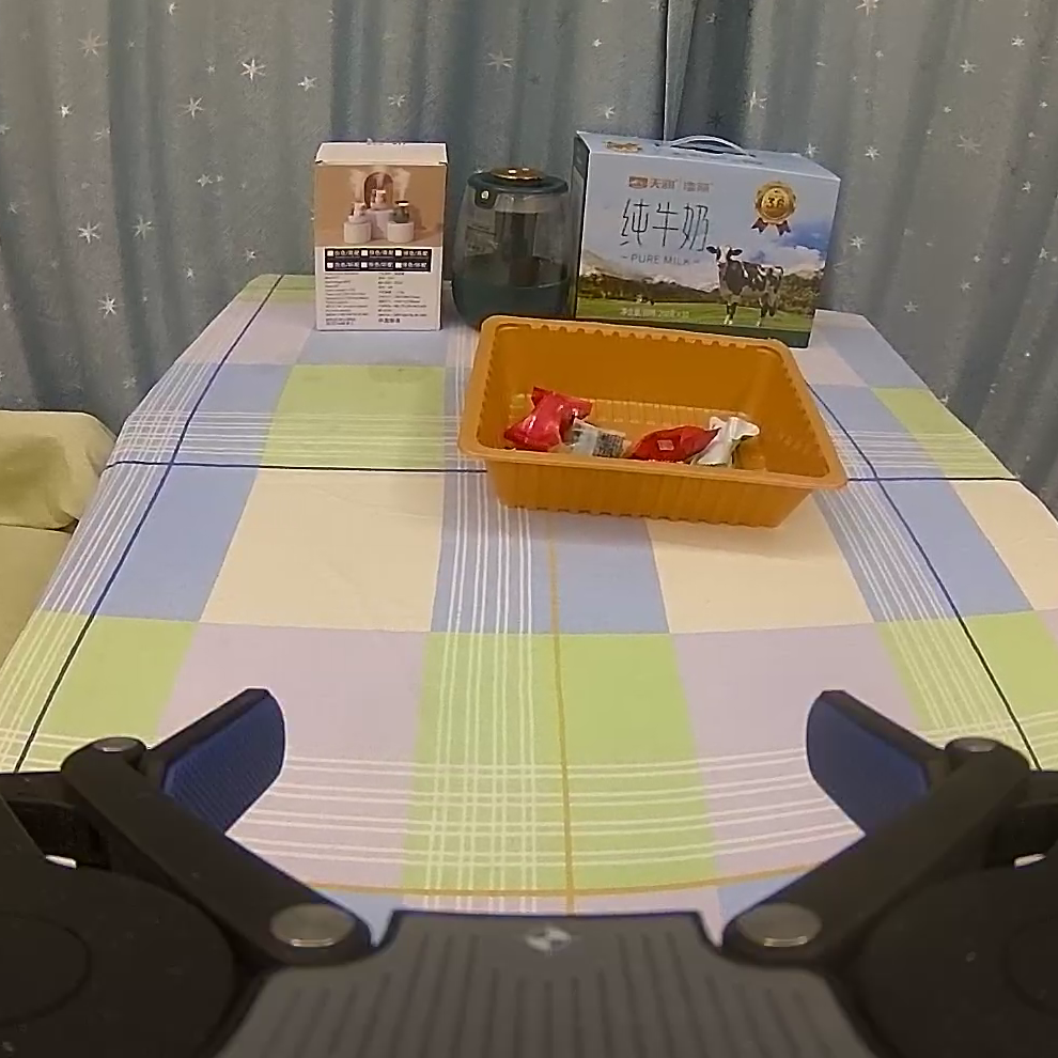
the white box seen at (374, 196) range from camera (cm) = 74.4
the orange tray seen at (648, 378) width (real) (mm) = 276
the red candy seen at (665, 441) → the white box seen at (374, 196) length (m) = 0.389
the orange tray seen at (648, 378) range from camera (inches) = 27.8
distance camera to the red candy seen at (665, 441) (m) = 0.624
